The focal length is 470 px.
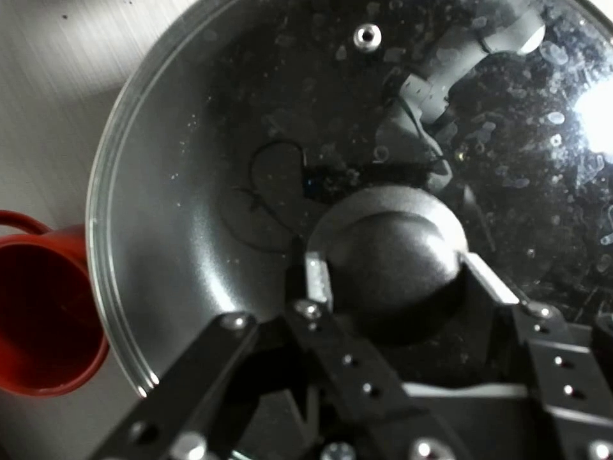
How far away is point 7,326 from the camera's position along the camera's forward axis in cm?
28.8

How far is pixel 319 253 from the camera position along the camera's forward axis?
0.163m

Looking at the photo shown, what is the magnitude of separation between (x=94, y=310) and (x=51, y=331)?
0.029m

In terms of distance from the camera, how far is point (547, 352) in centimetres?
10.1

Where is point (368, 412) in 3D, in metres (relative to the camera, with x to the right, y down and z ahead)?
(0.011, 0.032, 0.083)

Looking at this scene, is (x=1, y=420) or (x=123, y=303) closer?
(x=123, y=303)

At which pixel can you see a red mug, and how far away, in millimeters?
(30, 313), 307 millimeters

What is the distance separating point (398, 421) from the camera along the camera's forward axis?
3.09 inches

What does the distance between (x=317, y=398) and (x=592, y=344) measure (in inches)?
2.87

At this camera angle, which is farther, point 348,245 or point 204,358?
point 348,245

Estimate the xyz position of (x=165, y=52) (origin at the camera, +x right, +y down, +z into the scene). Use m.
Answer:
(-0.056, -0.070, 0.186)

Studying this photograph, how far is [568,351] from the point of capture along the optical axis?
0.101 m

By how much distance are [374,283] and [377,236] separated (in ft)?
0.051

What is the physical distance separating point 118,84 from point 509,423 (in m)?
0.308

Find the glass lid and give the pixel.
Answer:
(334,121)

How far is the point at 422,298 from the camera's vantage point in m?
0.154

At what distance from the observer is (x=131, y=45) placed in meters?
0.308

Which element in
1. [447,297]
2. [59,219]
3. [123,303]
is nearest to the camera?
[447,297]

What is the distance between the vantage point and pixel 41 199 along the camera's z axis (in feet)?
1.079
